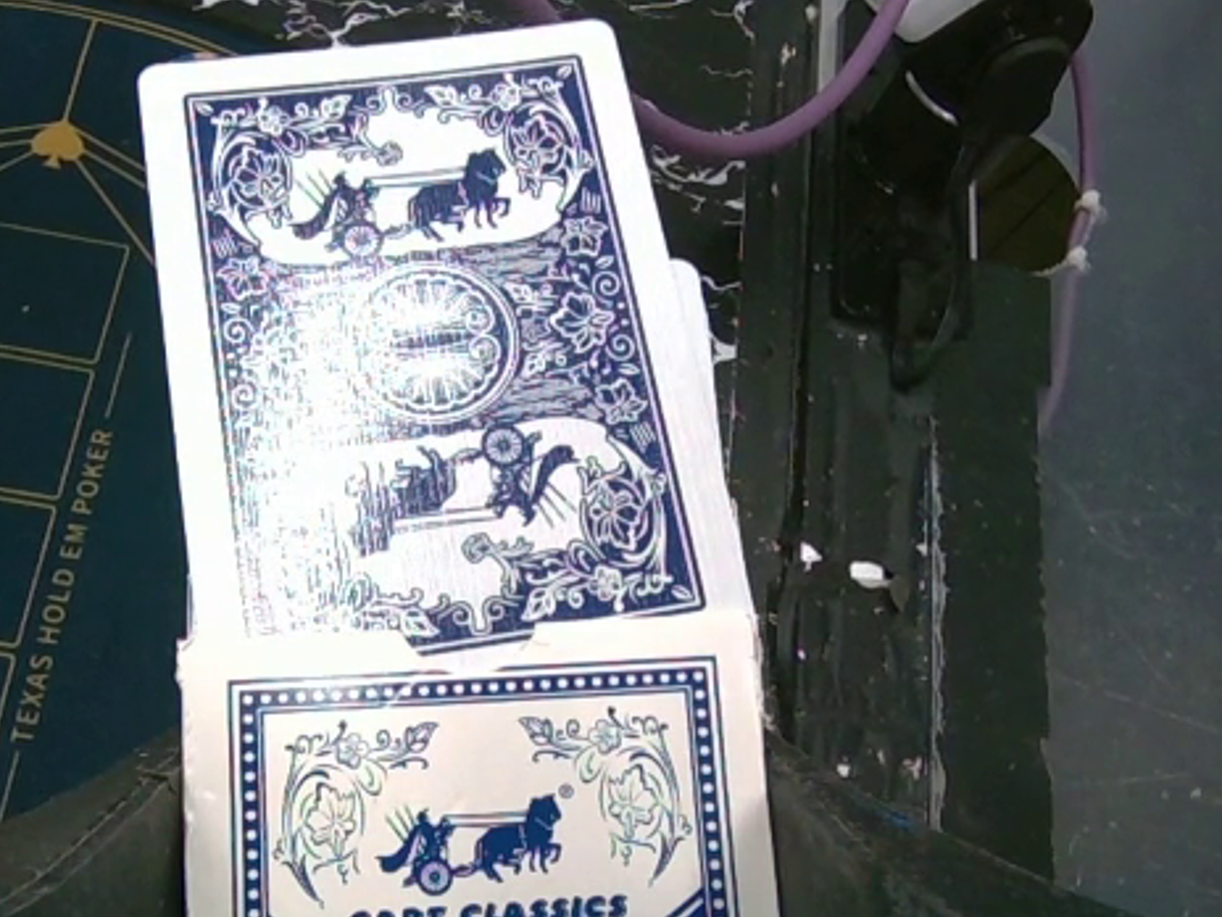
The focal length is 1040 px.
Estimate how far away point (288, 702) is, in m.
0.11
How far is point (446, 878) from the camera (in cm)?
11.0
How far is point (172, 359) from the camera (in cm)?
12.3
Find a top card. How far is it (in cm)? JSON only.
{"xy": [435, 449], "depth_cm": 12.2}
